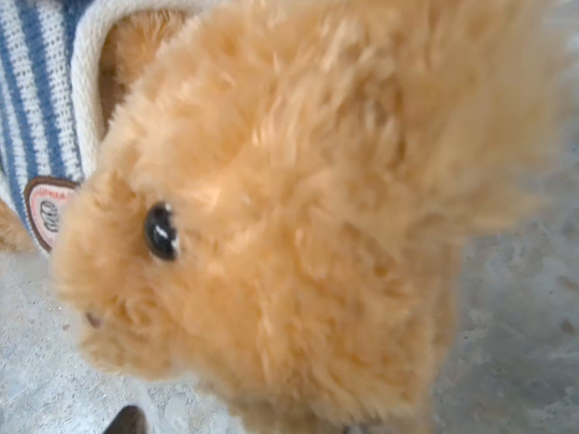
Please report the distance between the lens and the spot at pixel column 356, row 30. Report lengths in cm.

6.6 cm

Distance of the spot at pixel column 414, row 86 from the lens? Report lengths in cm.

6.5 cm

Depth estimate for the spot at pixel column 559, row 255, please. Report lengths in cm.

19.5 cm

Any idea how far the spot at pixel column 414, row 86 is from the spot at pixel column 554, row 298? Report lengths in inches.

6.4 in

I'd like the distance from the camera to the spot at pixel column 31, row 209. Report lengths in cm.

13.3 cm

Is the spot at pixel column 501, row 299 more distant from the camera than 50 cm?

No

